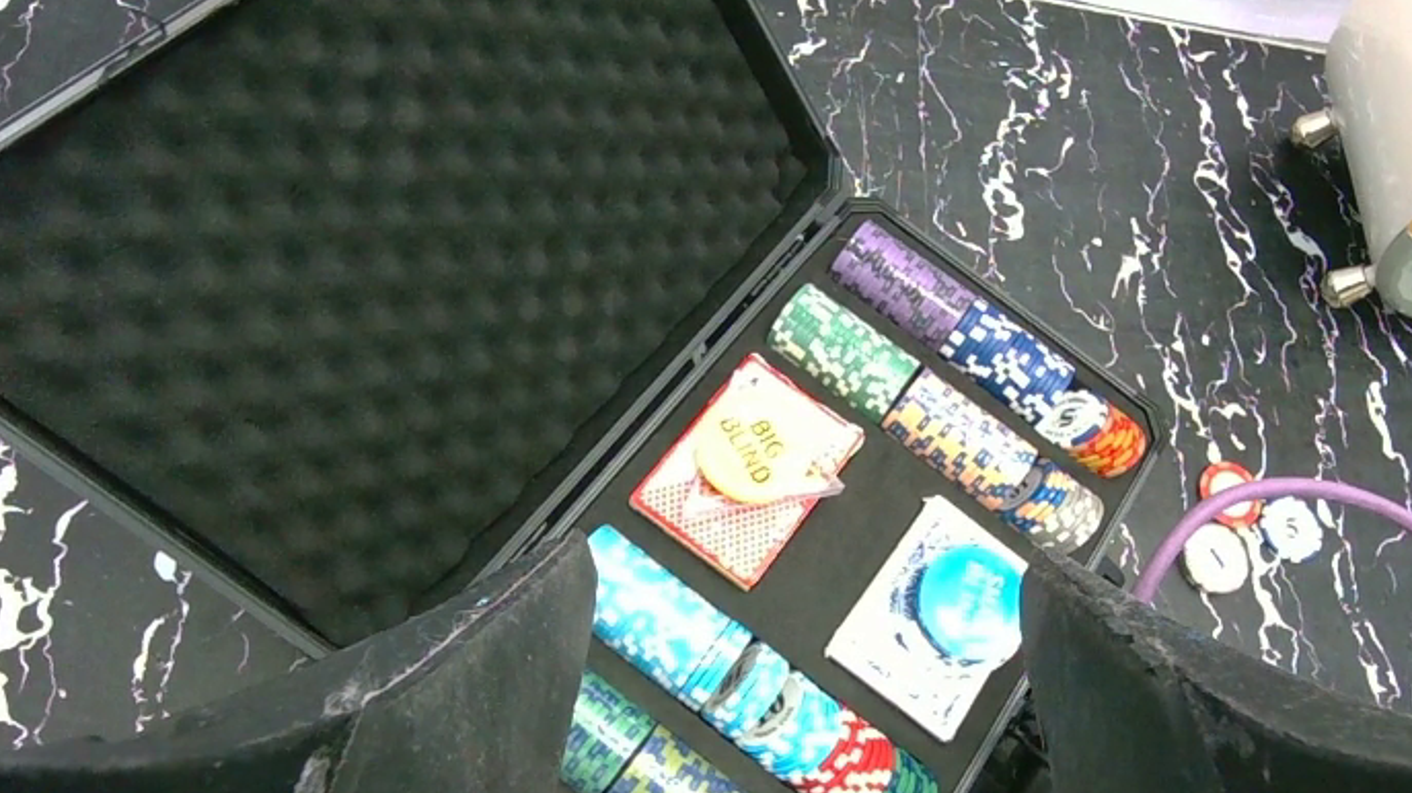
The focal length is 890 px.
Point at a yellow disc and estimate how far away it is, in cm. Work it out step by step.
Position in the image: (755, 448)
Edges: (695, 446), (814, 446)
Span in pixels = 814 - 695 = 119 px
Physical span ~ 5.1 cm
Depth = focal length * physical span / span in pixels = 890 * 5.1 / 119 = 38.1 cm
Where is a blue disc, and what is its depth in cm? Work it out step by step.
Position in the image: (967, 592)
Edges: (968, 547), (968, 664)
Span in pixels = 664 - 547 = 117 px
Physical span ~ 5.0 cm
Depth = focal length * physical span / span in pixels = 890 * 5.0 / 117 = 38.0 cm
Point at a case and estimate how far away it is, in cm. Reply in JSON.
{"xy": [379, 270], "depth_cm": 33.7}
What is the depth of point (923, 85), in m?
0.567
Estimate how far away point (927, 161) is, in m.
0.547
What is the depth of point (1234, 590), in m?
0.494
